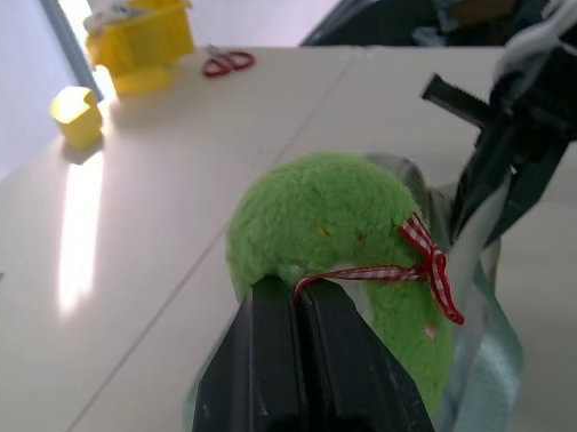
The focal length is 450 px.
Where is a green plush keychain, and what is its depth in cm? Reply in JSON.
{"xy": [322, 214], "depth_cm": 10.1}
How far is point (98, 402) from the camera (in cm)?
34.7
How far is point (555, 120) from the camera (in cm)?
21.7
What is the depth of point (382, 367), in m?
0.067
